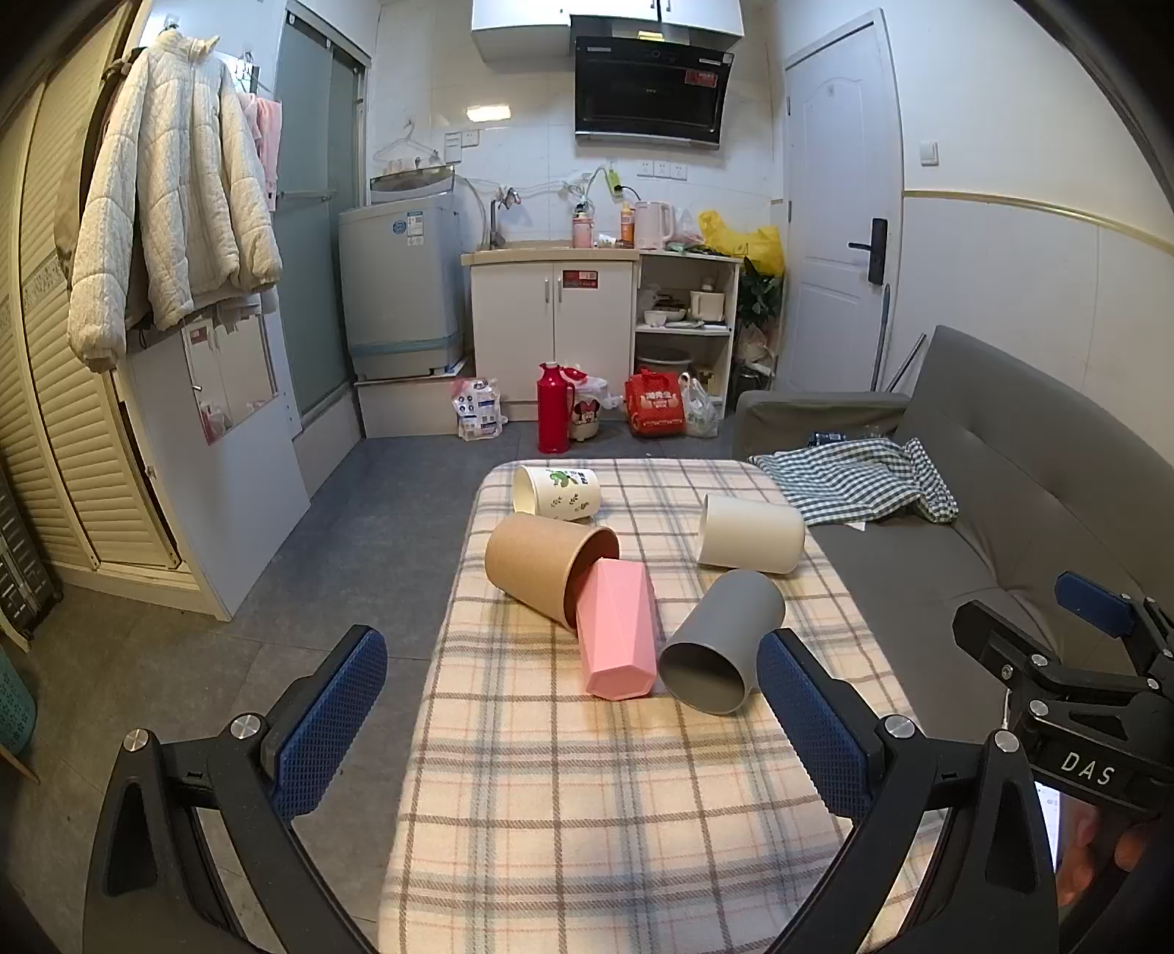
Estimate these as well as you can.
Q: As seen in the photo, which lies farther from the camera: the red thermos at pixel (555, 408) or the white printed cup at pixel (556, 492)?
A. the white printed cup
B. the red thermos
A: B.
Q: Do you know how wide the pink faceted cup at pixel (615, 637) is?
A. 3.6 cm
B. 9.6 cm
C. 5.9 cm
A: C.
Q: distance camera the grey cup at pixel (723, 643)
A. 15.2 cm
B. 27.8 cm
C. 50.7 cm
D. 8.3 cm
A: B.
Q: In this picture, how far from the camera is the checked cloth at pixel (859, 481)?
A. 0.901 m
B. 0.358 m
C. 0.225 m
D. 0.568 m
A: A.
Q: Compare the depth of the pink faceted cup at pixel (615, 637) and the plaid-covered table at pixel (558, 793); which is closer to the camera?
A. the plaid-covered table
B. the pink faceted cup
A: A.
